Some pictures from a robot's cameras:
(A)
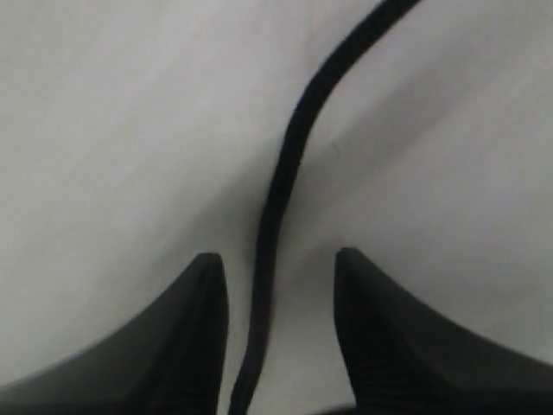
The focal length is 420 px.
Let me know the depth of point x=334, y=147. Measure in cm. 12.7
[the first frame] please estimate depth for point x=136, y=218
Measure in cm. 14.5
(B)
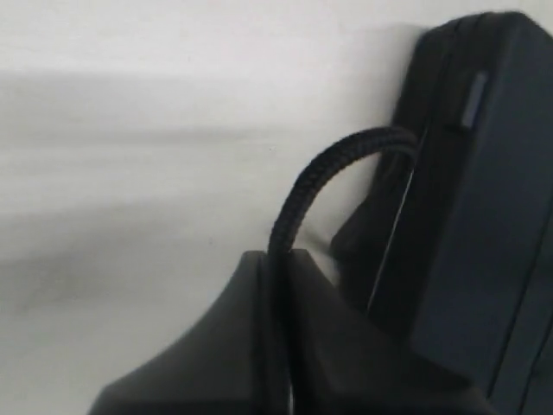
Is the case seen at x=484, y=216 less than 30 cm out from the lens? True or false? true
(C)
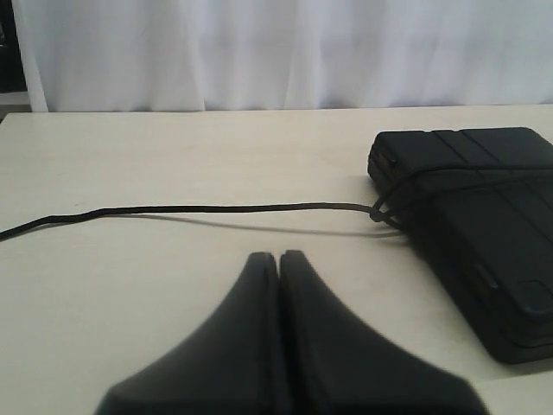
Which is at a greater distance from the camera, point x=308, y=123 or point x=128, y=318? point x=308, y=123
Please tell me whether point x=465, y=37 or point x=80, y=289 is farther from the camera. point x=465, y=37
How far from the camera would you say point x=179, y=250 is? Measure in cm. 40.0
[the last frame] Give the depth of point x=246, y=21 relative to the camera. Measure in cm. 61.1
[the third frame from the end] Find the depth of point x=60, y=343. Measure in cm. 16.9
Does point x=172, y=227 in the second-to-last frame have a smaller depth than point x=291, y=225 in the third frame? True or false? true
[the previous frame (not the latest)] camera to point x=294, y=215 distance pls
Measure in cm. 12.0
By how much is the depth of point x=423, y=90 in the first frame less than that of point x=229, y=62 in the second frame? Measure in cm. 8.2
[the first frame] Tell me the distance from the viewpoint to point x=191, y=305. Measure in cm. 8.7
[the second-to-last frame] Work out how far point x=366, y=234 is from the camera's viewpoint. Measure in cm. 23.4
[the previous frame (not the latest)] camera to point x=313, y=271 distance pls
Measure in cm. 10.1
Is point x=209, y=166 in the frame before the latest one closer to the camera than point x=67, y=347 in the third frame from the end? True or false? false
